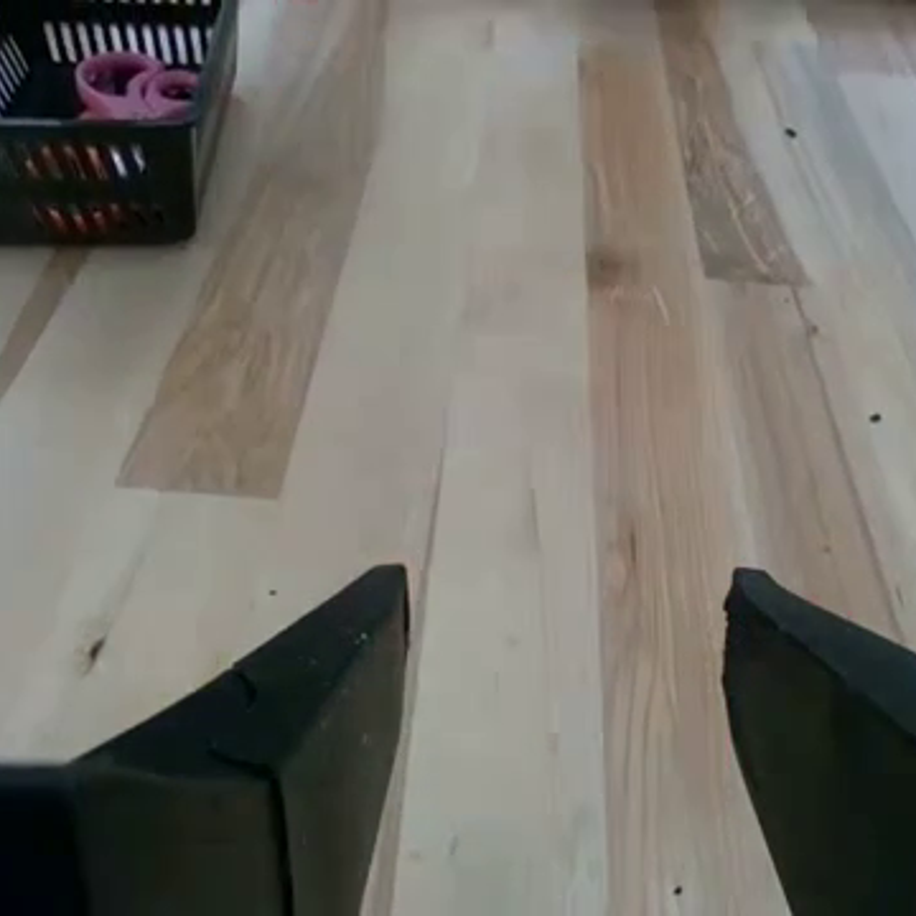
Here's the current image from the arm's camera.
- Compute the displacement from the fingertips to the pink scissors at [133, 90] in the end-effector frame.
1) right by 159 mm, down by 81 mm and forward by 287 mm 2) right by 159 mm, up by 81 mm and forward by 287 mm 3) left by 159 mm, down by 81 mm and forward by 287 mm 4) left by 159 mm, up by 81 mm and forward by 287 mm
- 4
